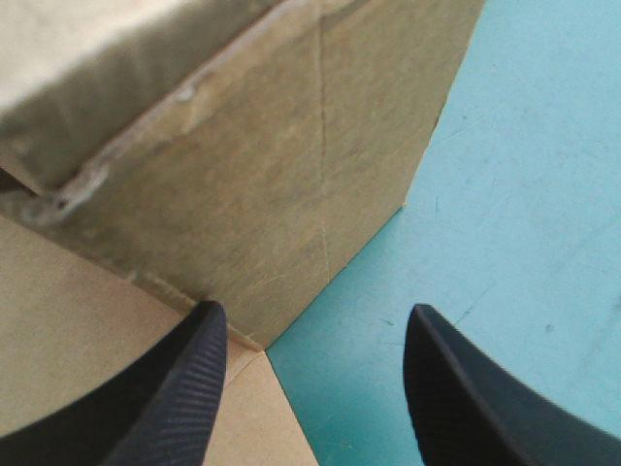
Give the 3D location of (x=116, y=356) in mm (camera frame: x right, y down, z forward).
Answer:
(-88, 67, 220)

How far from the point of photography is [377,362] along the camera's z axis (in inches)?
8.66

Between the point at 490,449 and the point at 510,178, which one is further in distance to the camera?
the point at 510,178

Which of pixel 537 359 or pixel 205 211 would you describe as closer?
pixel 205 211

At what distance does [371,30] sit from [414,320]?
0.208 ft

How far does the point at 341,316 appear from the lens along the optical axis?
0.745 feet

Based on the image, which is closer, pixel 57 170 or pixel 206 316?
pixel 57 170

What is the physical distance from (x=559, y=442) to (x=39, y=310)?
0.747ft

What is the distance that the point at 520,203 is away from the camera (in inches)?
9.67

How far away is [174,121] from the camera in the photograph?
0.07m

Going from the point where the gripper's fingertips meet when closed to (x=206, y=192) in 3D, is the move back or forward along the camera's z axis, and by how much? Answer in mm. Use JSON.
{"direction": "back", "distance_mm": 35}

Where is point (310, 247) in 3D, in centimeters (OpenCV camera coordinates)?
(0.1, 1.2, 15.7)

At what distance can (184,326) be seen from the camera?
101 millimetres

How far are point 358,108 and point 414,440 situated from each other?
162 mm

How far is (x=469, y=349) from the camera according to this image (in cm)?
9.5

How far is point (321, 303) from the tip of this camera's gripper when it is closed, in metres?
0.11

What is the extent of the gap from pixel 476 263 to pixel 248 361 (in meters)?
0.12

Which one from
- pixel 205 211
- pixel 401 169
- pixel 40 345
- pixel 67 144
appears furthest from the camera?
pixel 40 345

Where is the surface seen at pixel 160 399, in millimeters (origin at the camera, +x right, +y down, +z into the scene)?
(-23, 30, 76)

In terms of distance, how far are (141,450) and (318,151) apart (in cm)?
6.8

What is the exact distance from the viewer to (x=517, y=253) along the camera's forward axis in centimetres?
23.7

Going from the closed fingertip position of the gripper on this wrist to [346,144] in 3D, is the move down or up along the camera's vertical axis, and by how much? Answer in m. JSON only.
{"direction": "up", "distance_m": 0.049}

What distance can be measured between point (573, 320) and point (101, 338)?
0.719ft

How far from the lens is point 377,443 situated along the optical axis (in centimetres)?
20.9

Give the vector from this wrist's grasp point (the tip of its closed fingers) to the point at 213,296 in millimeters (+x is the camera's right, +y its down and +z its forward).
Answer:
(-26, -10, 1)

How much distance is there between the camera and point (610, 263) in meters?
0.23

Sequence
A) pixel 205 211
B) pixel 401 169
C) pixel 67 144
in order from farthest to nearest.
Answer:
1. pixel 401 169
2. pixel 205 211
3. pixel 67 144
